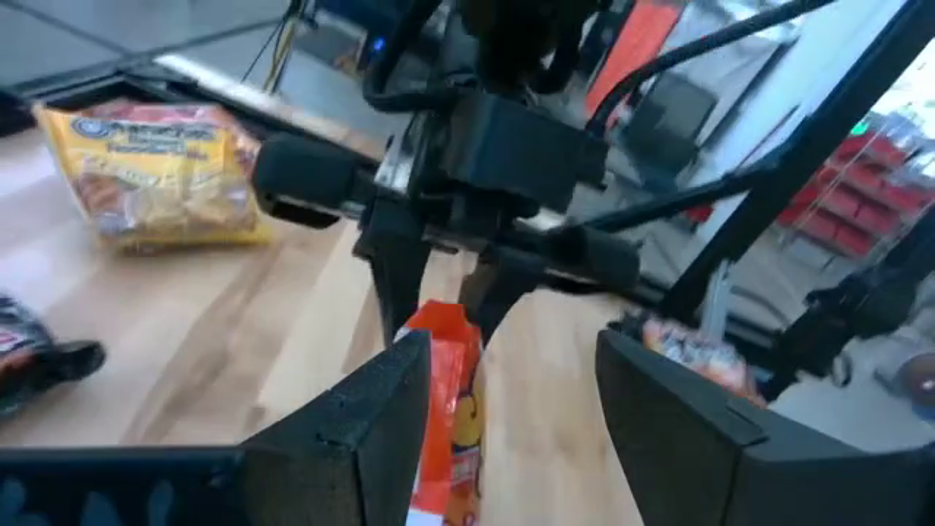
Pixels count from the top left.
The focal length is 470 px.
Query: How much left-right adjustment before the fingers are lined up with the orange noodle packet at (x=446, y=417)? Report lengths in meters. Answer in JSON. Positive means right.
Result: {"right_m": -0.018}
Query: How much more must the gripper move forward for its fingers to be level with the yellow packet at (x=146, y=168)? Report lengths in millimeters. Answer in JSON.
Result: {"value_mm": 251}
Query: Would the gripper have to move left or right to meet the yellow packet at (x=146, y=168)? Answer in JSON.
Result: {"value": "left"}
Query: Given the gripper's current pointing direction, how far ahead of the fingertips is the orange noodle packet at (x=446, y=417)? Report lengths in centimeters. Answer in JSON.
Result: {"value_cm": 2.5}
